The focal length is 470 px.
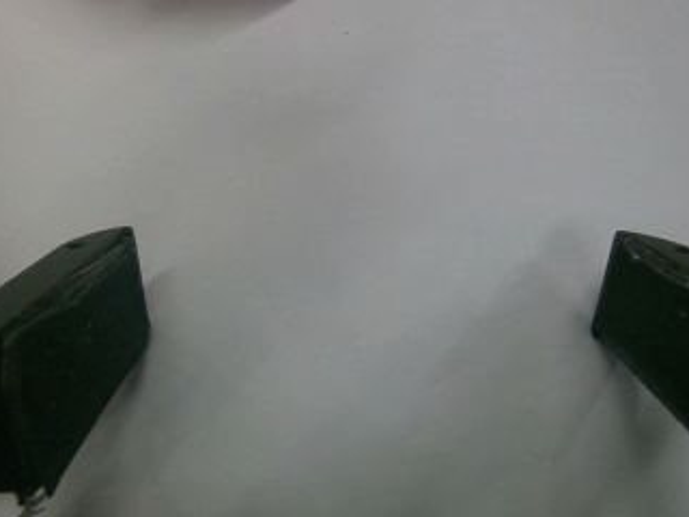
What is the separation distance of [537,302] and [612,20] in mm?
94

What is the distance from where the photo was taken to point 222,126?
0.378 ft

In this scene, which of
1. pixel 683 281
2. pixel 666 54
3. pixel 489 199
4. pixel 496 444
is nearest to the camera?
pixel 683 281

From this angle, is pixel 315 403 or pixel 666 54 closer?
pixel 315 403

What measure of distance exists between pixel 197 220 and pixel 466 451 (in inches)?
2.91

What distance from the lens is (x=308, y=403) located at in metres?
0.091

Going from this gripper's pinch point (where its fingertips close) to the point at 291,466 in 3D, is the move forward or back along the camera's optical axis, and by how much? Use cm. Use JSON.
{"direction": "back", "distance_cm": 2.6}

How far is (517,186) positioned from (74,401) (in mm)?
100

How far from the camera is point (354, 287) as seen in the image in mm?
100

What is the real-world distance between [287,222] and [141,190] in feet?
0.114

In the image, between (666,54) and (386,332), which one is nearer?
(386,332)

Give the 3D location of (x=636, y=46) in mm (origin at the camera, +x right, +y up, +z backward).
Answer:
(83, 60, -133)

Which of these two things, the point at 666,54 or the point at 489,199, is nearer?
the point at 489,199

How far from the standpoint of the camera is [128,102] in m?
0.117

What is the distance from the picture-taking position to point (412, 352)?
9.5cm

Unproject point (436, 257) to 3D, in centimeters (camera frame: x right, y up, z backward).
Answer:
(2.0, 0.0, -10.4)

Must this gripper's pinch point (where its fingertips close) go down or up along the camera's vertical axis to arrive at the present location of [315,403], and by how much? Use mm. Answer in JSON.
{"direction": "down", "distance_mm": 26}

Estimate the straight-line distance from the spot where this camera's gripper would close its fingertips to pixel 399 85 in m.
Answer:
0.049

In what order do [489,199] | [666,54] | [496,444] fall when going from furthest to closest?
[666,54] > [489,199] > [496,444]

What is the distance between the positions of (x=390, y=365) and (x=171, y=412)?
4.4 cm

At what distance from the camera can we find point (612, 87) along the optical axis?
0.126 metres

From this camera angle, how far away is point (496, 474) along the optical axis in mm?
87

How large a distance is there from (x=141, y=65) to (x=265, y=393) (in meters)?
0.091

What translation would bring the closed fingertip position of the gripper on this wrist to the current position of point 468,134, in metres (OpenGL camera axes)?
(0.022, 0.033, -0.006)

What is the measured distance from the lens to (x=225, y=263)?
101mm

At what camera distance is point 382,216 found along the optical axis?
10.7 centimetres

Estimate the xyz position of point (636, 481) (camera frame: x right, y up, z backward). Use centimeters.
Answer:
(5.5, -4.2, -8.8)
